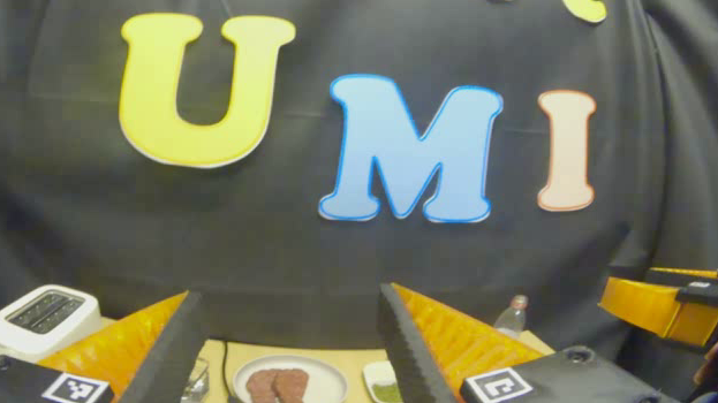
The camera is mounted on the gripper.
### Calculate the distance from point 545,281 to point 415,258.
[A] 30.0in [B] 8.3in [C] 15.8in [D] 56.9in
[C] 15.8in

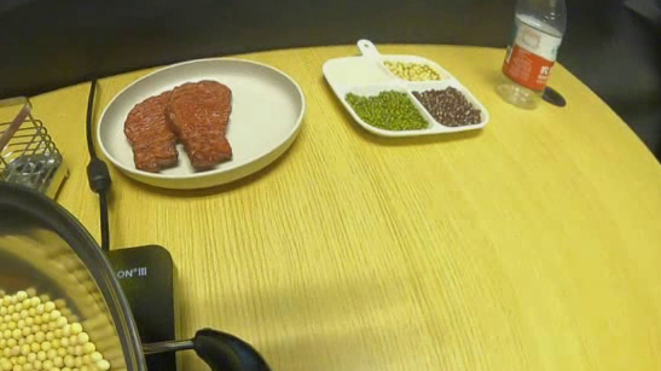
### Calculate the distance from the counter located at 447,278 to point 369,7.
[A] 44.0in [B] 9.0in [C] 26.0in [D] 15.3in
[D] 15.3in

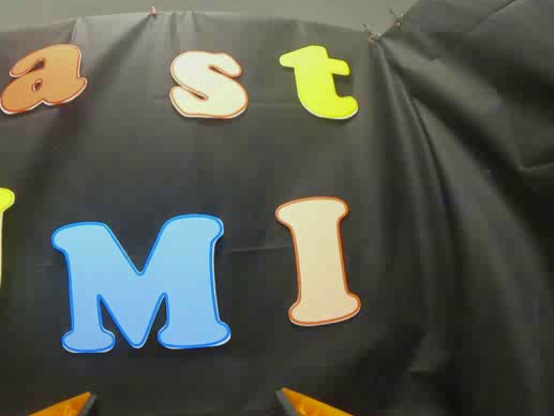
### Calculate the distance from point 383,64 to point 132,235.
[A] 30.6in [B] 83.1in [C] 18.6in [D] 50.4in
[A] 30.6in

